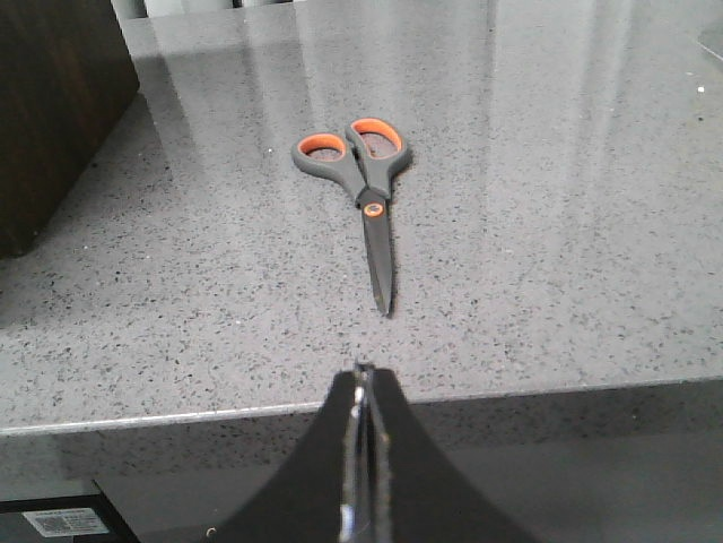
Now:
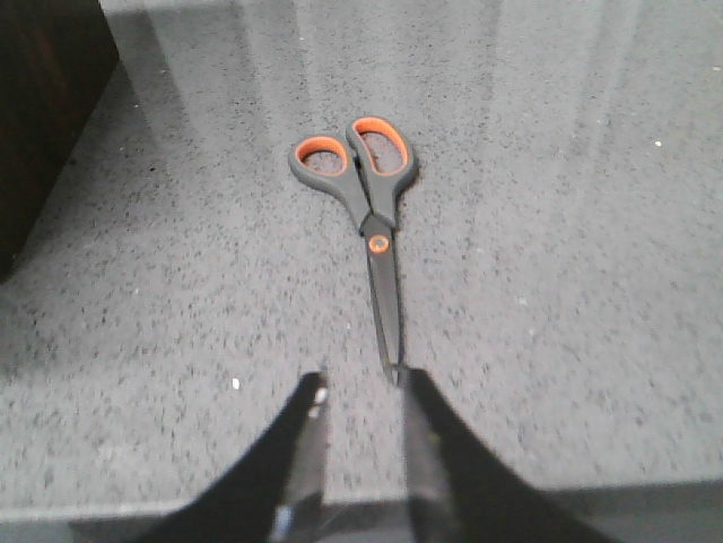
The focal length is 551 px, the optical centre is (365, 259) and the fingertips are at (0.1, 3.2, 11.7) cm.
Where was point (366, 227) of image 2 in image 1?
[362, 199]
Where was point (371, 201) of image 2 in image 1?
[367, 179]
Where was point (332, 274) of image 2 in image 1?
[330, 238]
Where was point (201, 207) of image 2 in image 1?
[210, 193]
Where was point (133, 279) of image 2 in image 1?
[145, 248]
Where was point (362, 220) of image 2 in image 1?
[358, 193]
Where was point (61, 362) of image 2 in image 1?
[75, 311]
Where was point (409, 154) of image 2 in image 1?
[403, 144]
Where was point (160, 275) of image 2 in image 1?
[171, 244]
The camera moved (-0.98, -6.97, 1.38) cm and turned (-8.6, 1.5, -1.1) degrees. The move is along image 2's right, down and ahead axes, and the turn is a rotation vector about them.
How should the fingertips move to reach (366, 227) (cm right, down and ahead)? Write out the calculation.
Match in image 1: (362, 199)
Lens distortion: small
Without the rotation = (362, 199) rotated by (8.6, -1.5, 1.1) degrees = (349, 113)
Shift in y = 113 - 227 = -114 px
Pixels from centre = 113 - 259 = -146 px
Depth = (focal length * move down - pixels from centre * move ahead) / shift = (551 * (-6.97) - (-146) * 1.38) / (-114) = (-3840.47 - (-201.48)) / (-114) = -3638.99 / (-114) = 31.9 cm
Right of the camera = (x - centre x) * depth / focal length = (366 - 365) * 31.9 / 551 = 0.1 cm
Down from the camera = (y - centre y) * depth / focal length = (227 - 259) * 31.9 / 551 = -1.9 cm
Offset = (right, down, depth) - fingertips = (0.1, -1.9, 31.9) - (0.1, 3.2, 11.7) = (0.0, -5.1, 20.2) cm
Would closing now pinch that exact spot? no
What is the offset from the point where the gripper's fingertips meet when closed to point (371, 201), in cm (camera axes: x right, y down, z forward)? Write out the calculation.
Match in image 1: (367, 179)
Lens distortion: small
Without the rotation = (367, 179) rotated by (8.6, -1.5, 1.1) degrees = (355, 92)
Shift in y = 92 - 201 = -109 px
Pixels from centre = 92 - 259 = -167 px
Depth = (focal length * move down - pixels from centre * move ahead) / shift = (551 * (-6.97) - (-167) * 1.38) / (-109) = (-3840.47 - (-230.46)) / (-109) = -3610.01 / (-109) = 33.1 cm
Right of the camera = (x - centre x) * depth / focal length = (371 - 365) * 33.1 / 551 = 0.4 cm
Down from the camera = (y - centre y) * depth / focal length = (201 - 259) * 33.1 / 551 = -3.5 cm
Offset = (right, down, depth) - fingertips = (0.4, -3.5, 33.1) - (0.1, 3.2, 11.7) = (0.3, -6.7, 21.4) cm
Would closing now pinch that exact spot? no
